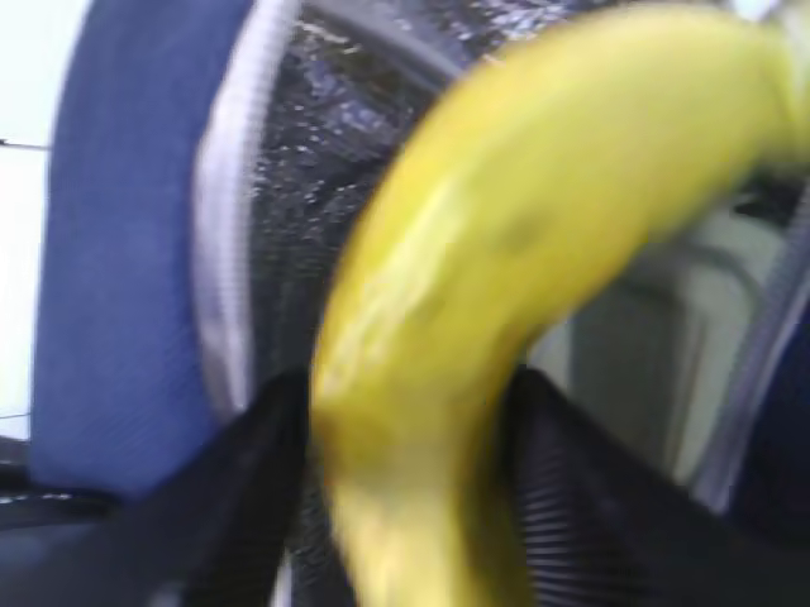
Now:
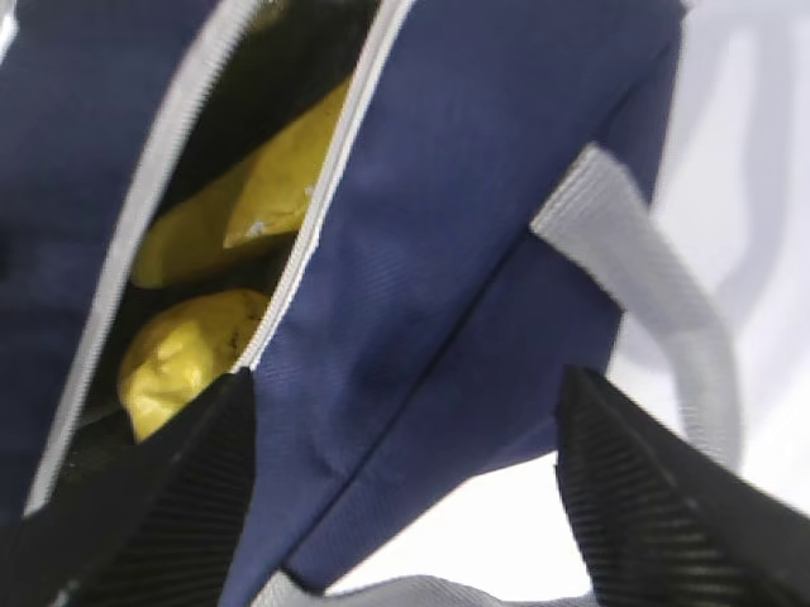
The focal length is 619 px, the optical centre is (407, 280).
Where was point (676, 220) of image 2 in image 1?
out of view
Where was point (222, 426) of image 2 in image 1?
on the gripper
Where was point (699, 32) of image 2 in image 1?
out of view
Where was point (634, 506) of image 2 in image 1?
on the gripper
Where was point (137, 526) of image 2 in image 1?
on the gripper
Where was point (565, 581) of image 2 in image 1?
out of view
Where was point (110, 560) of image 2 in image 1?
on the gripper
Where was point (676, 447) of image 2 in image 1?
on the gripper
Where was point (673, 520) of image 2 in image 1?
on the gripper
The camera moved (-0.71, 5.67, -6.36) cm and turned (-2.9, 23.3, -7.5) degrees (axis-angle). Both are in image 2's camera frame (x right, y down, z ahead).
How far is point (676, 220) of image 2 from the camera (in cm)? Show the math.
In image 1: out of view, so can't triangulate
Depth ≈ 26.5 cm
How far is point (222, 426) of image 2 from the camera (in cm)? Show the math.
In image 1: it moves with the camera, so can't triangulate
Depth ≈ 10.1 cm
